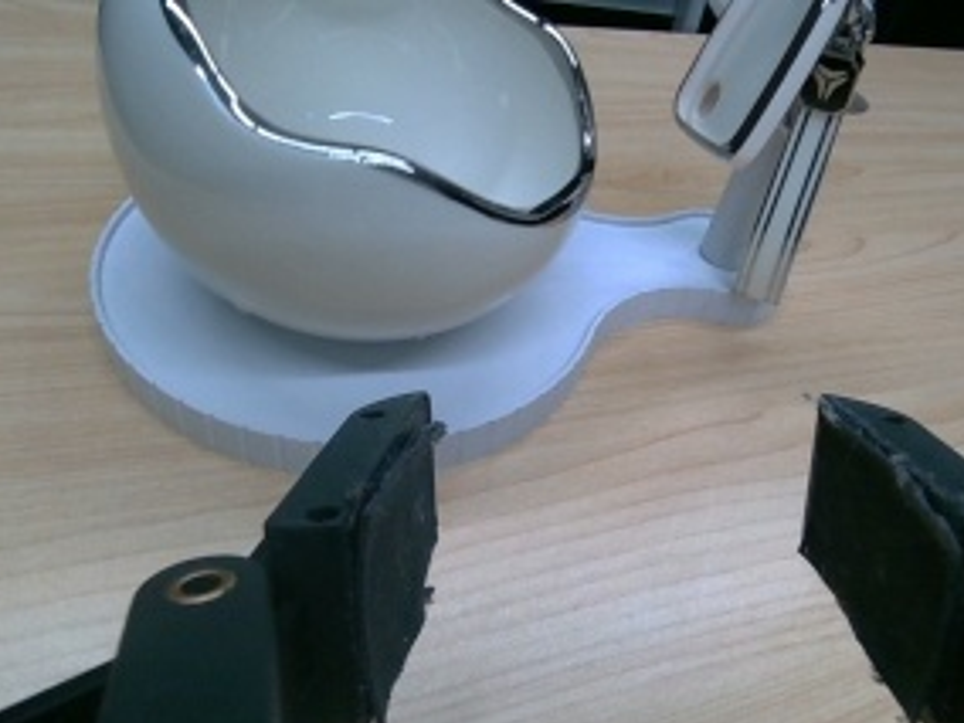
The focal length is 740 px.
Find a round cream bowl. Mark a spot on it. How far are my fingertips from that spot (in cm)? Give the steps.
Where the fingertips would meet: at (616, 456), depth ≈ 11.4 cm
Round cream bowl: at (375, 222), depth ≈ 17.0 cm
Ahead = object depth - fingertip depth = 17.0 - 11.4 = 5.6 cm
Right of the fingertips ≈ -5.1 cm
Down from the fingertips ≈ -5.0 cm
Straight-line distance = sqrt(ahead^2 + right^2 + down^2) = sqrt(5.6^2 + (-5.1)^2 + (-5.0)^2) = 9.1 cm
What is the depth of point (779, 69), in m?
0.22
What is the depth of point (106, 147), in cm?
29.8
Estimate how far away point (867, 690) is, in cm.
19.9
